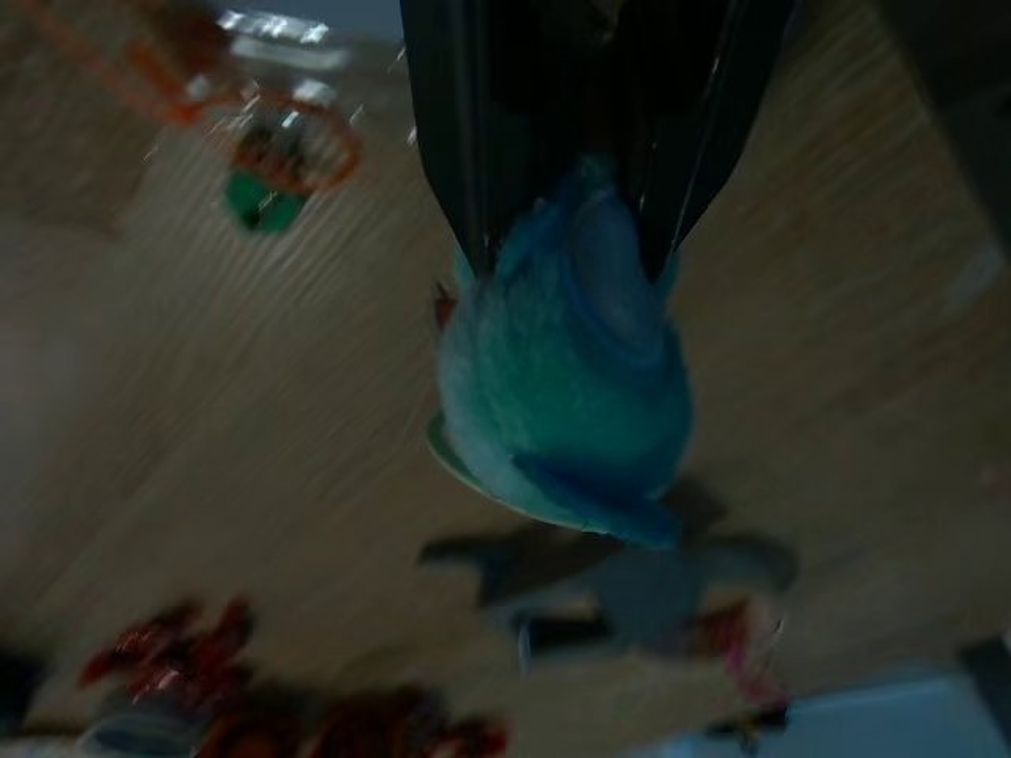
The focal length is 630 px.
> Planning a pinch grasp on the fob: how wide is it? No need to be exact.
3 cm.
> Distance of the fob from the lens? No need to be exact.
7 cm.
